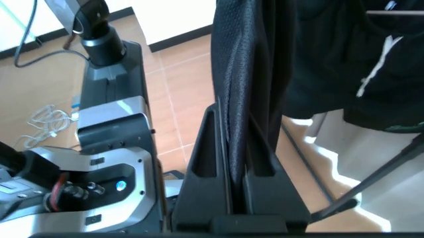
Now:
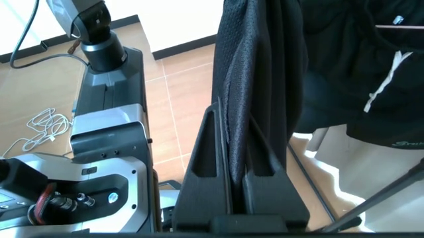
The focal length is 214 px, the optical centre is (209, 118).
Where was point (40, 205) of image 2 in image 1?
[56, 194]
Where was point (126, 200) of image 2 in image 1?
[134, 187]
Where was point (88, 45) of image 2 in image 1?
[88, 40]
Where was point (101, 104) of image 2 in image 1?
[103, 98]
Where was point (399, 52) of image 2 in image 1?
[389, 37]
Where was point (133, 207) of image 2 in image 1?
[141, 193]
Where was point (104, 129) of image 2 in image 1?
[108, 121]
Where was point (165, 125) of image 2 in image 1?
[165, 117]
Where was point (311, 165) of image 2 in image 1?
[309, 151]
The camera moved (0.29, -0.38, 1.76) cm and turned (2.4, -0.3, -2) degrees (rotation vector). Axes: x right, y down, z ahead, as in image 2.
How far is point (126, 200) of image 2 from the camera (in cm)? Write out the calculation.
Same point in image 1: (134, 187)
Lens distortion: small
Without the rotation = (134, 187) rotated by (-2.4, 0.3, 2) degrees = (132, 194)
Shift in x = 132 − 126 = 6 px, too small to triangulate
Depth by eye ≈ 34.8 cm
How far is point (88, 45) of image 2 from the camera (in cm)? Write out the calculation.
Same point in image 1: (88, 40)
Lens distortion: small
Without the rotation = (88, 40) rotated by (-2.4, 0.3, 2) degrees = (94, 46)
Shift in x = 94 − 88 = 6 px, too small to triangulate
Depth by eye ≈ 44.6 cm
